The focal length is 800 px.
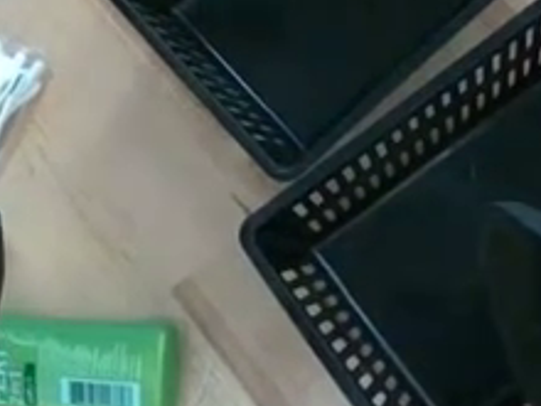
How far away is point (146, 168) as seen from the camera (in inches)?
13.03

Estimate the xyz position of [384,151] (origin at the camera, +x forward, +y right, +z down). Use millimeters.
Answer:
(283, 39, -18)

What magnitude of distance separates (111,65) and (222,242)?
9.1cm

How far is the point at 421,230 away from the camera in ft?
1.016

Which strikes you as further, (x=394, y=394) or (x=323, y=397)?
(x=323, y=397)

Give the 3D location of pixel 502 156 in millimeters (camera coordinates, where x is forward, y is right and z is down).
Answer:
(309, 86, -18)

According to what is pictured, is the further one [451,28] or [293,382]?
[293,382]

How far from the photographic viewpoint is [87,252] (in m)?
0.331

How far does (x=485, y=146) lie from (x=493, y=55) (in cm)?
5.0

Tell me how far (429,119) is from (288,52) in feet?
0.233

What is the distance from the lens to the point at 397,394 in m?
0.289

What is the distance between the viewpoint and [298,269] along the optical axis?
0.291 meters

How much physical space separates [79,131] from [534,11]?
7.29 inches

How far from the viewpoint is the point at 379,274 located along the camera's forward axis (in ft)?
1.017

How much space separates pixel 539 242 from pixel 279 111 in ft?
0.747

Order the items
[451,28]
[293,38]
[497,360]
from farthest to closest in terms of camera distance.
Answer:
[293,38], [497,360], [451,28]

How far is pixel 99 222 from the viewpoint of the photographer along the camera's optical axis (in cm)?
33.2

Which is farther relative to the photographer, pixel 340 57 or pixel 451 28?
pixel 340 57

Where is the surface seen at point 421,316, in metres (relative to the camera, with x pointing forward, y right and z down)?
(0.307, 0.054, 0.040)

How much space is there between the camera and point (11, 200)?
338 millimetres

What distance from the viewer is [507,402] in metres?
0.298

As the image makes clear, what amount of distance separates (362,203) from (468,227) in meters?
0.039

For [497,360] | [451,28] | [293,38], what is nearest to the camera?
[451,28]
